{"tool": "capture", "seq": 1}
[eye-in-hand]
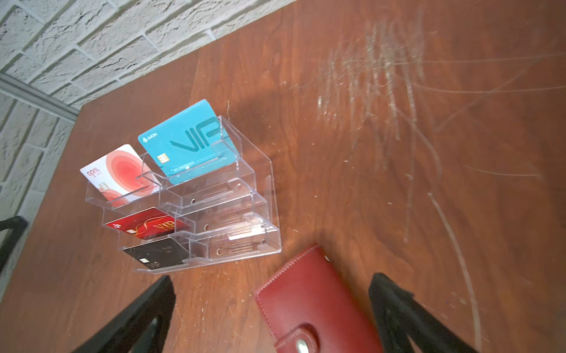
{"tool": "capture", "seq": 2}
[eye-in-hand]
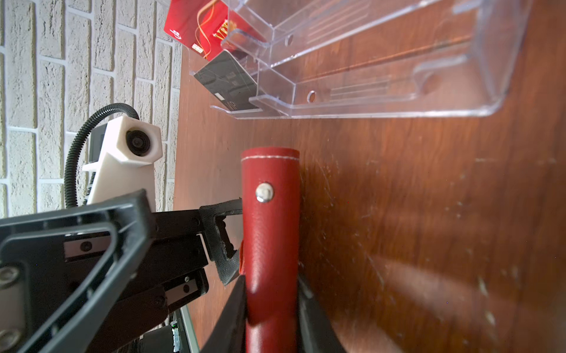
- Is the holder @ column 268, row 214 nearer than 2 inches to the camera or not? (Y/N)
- N
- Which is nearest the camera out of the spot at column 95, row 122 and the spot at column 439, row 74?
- The spot at column 439, row 74
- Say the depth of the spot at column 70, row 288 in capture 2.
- 3.5 inches
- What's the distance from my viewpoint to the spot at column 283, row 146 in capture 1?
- 9.9 inches
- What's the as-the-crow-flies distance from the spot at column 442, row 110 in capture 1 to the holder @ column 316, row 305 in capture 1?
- 7.9 inches
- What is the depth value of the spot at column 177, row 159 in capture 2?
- 21.4 inches
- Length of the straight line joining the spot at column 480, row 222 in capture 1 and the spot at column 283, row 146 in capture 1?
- 7.4 inches
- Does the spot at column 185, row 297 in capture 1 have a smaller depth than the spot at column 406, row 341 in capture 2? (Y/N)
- N
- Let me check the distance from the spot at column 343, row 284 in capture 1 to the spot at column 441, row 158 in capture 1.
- 5.3 inches
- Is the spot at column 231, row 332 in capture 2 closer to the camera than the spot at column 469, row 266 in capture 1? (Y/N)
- Y
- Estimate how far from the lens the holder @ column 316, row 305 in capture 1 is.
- 6.3 inches
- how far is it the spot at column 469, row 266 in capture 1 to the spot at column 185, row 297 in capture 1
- 11.1 inches
